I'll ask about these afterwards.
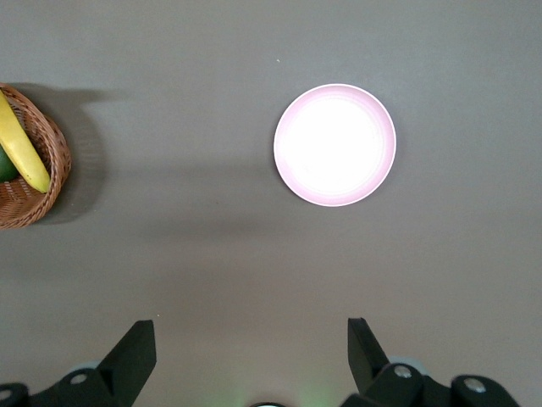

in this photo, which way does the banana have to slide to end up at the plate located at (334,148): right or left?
right
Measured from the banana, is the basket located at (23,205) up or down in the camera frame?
down
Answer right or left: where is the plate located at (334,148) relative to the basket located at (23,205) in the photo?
right
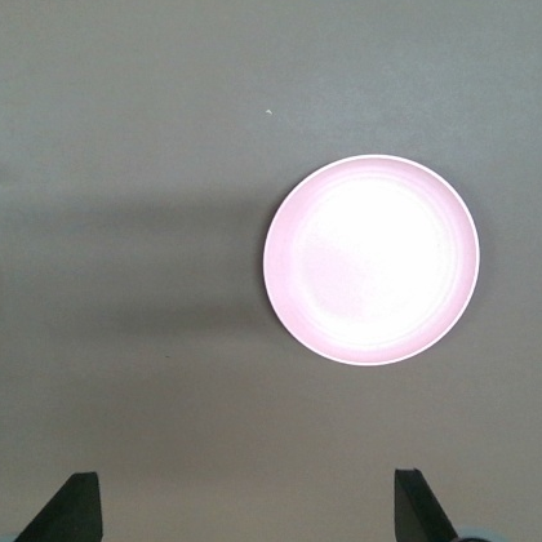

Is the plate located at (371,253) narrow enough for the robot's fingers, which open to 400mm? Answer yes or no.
yes
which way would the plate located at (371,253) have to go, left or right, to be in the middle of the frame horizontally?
left
